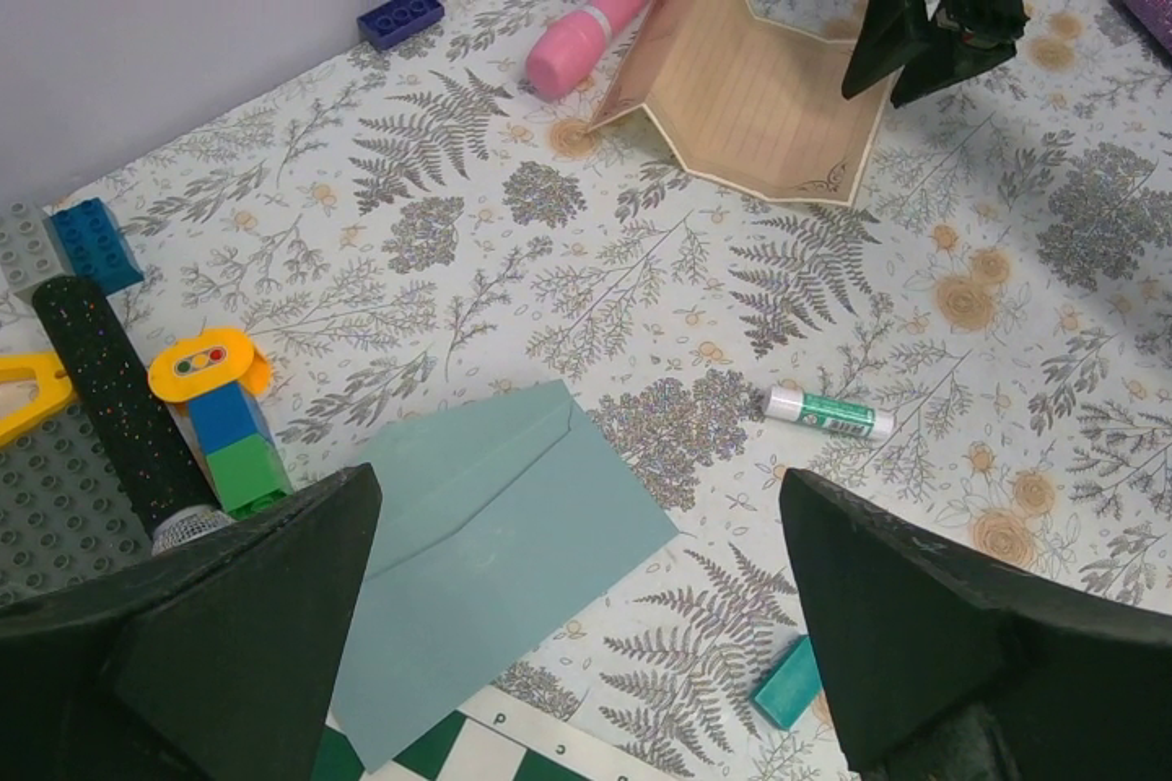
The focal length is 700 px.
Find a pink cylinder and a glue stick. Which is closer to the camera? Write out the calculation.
Pink cylinder: at (577, 39), depth ≈ 52.6 cm
Glue stick: at (801, 407), depth ≈ 44.8 cm
Compare the depths: 44.8 < 52.6
Closer to the camera: glue stick
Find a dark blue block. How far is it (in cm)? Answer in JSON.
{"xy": [98, 251], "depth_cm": 46.3}
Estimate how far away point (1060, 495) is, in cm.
45.4
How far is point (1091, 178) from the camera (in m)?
0.552
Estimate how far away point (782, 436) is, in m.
0.459
